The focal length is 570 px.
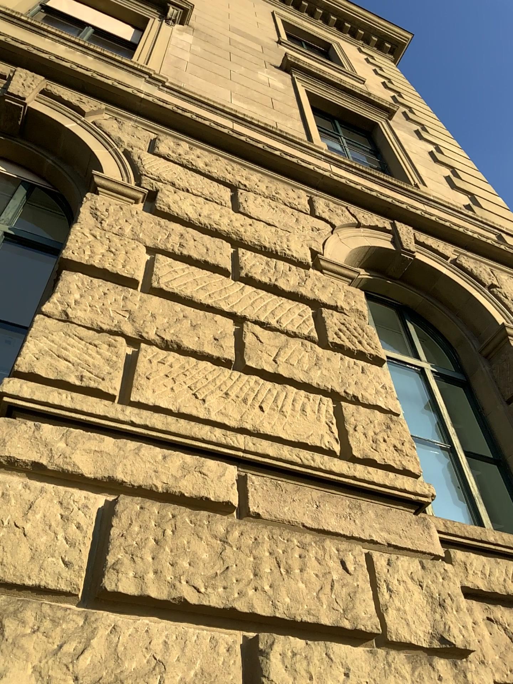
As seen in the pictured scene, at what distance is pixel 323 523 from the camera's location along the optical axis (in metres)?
2.92

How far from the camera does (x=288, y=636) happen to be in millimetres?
2377

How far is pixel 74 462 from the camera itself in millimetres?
2535

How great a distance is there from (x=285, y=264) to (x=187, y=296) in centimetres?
123

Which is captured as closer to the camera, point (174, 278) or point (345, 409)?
point (345, 409)

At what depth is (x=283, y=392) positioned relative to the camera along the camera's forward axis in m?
3.50

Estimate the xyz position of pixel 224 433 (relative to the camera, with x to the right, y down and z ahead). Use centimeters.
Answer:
(-17, 52, 307)

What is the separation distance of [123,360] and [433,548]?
6.46 feet

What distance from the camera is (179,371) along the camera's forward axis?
3.25 m

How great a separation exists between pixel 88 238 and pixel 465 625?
3.14 m

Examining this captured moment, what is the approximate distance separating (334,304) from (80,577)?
2.97 m

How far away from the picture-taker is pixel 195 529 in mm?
2512

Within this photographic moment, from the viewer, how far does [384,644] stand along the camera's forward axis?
2.51 meters

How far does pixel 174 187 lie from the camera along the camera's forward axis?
490 centimetres

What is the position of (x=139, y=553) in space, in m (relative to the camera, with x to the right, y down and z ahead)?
(-0.47, 0.88, 2.31)

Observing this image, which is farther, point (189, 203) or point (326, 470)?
point (189, 203)

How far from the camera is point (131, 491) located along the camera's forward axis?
2.60 m

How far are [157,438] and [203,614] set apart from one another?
0.87 metres

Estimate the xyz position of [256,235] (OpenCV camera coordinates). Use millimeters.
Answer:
(10, -868, 4930)

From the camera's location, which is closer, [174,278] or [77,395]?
[77,395]

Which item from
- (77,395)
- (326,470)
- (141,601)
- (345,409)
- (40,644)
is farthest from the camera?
(345,409)

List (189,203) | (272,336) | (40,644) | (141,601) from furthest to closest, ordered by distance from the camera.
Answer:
1. (189,203)
2. (272,336)
3. (141,601)
4. (40,644)

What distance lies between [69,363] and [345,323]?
222 centimetres
